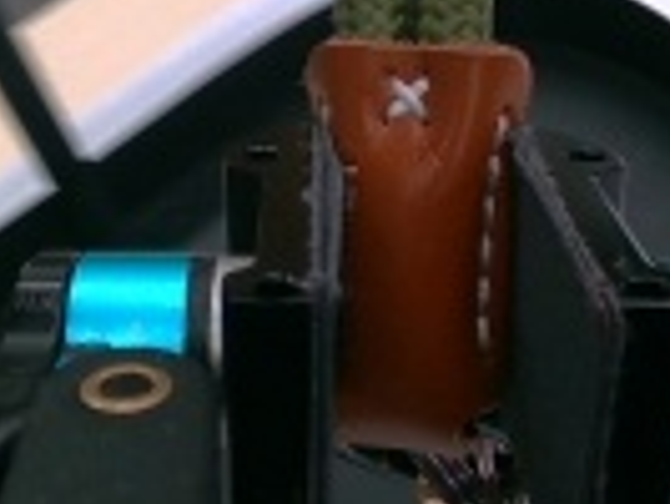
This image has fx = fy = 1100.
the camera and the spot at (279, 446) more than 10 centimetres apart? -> nope
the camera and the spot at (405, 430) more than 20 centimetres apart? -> nope
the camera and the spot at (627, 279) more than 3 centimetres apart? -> yep
